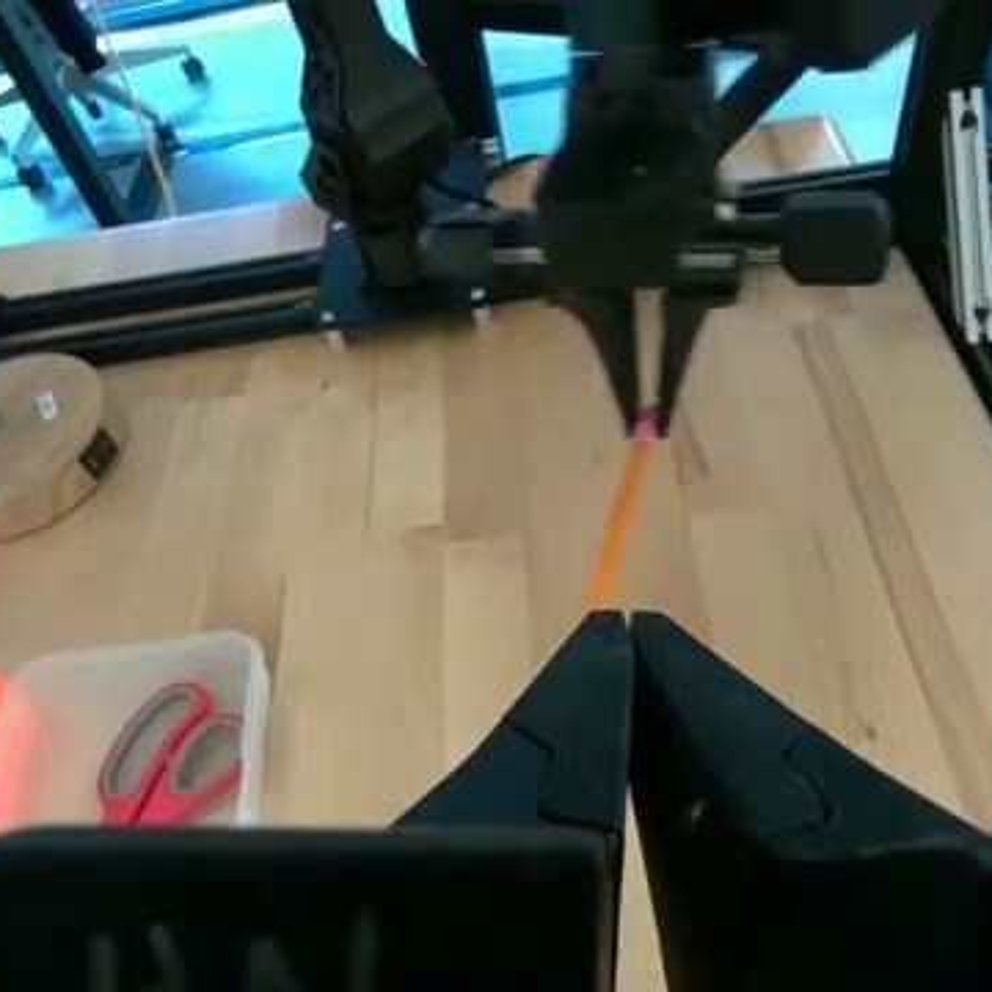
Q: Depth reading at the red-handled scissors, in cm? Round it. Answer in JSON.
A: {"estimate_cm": 44}
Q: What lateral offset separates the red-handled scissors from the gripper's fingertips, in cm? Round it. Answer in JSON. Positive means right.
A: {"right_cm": -20}
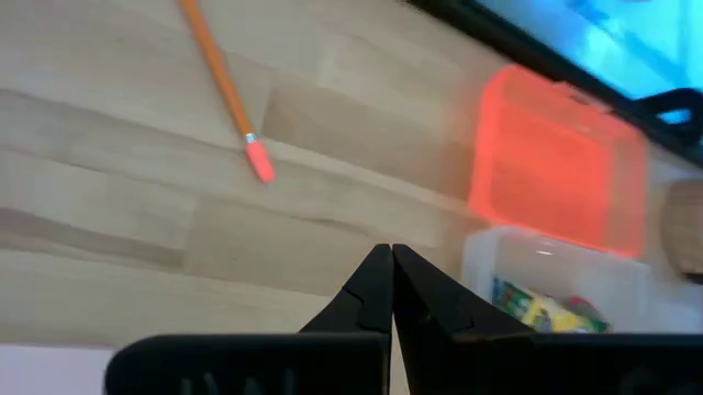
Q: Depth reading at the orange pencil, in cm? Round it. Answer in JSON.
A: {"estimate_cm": 23}
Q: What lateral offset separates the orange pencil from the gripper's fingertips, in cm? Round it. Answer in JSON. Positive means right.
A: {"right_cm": -7}
